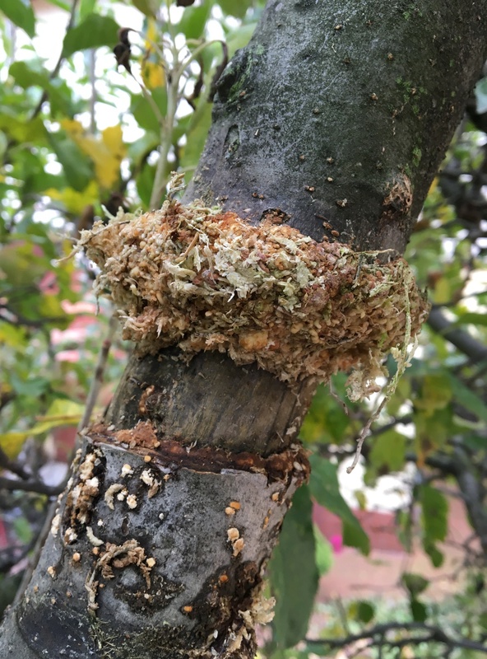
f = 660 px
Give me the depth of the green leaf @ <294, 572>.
It's roughly 280 millimeters from the lens.
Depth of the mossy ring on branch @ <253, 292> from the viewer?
I'd say 185 millimeters.
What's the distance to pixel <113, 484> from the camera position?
188 millimeters or so.
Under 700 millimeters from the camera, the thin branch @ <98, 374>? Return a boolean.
True
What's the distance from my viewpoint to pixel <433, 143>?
Estimated at 206 millimeters.
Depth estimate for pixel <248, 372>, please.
196 millimeters or so.
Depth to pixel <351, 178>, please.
The camera is 193 millimeters from pixel <351, 178>.
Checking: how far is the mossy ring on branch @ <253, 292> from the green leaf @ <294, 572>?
Estimated: 149 millimeters.
